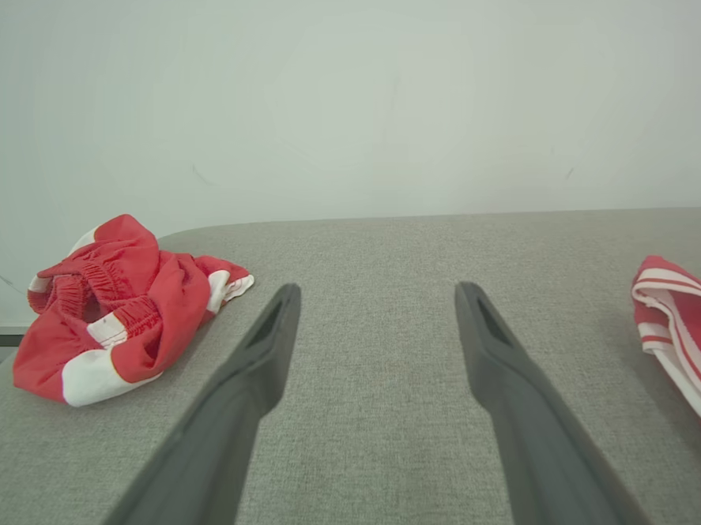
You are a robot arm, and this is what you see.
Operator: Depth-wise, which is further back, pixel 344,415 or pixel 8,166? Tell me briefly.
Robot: Probably pixel 8,166.
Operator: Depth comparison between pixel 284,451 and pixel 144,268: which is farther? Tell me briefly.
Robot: I'd go with pixel 144,268.
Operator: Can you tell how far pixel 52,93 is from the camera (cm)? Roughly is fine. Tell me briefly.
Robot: Pixel 52,93 sits about 62 centimetres away.
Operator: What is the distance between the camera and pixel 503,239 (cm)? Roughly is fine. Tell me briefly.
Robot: It's roughly 37 centimetres from the lens.
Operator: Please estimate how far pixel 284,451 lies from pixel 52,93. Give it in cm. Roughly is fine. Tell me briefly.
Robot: About 69 centimetres, straight-line.
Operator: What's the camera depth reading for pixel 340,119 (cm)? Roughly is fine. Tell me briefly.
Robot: It's about 58 centimetres away.
